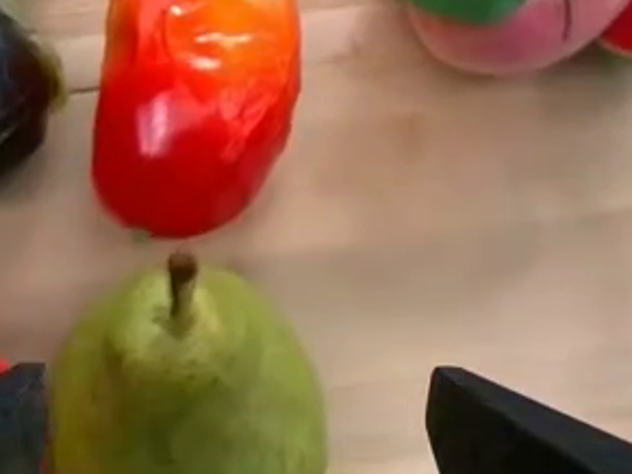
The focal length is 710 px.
How far back from the lens is the spot at (35, 27) in mm? Tell me briefly. -> Roughly 249 mm from the viewpoint.
Find the depth of the spot at (548, 7). Answer in mm. Tell me briefly. -> 220 mm.
Could you estimate how far the spot at (11, 233) is from the camera in mm? Tell me briefly. -> 230 mm, roughly.
How much more depth does the spot at (163, 75) have than the spot at (437, 401) in mm? Tell me briefly. -> Around 96 mm, I think.
Using depth, how far is the spot at (437, 401) from the spot at (35, 27) in mm? Tell me briefly. -> Around 212 mm.
